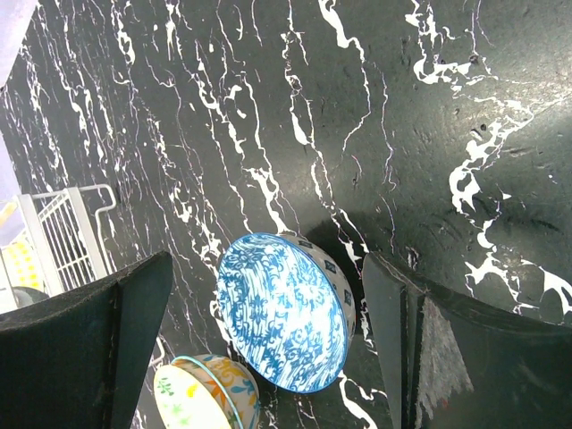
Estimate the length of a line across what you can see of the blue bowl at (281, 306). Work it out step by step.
Real span ≈ 11.5 cm
Edges: (244, 237), (320, 389)
Span in pixels = √((320 - 244)² + (389 - 237)²) = 170 px
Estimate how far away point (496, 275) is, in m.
0.205
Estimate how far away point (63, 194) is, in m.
0.480
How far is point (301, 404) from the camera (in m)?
0.334
